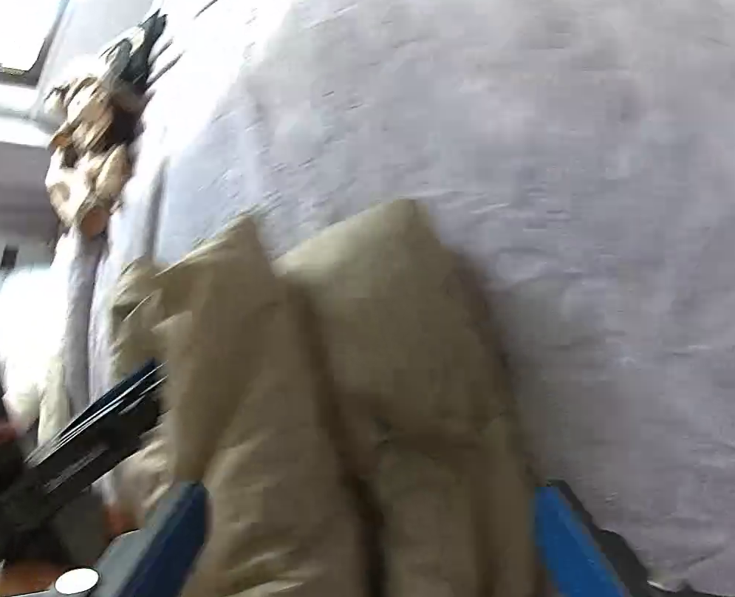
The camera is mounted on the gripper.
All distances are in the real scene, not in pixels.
The distance of point column 110, row 153 from point column 445, row 196 is about 95.4 cm.
Point column 603, row 316 lies at a distance from point column 618, row 419 of about 3.6 cm.
Point column 603, row 316 lies at roughly 14.6 cm from the camera.
Between point column 110, row 153 and point column 694, row 374, the one that lies farther from the camera is point column 110, row 153.
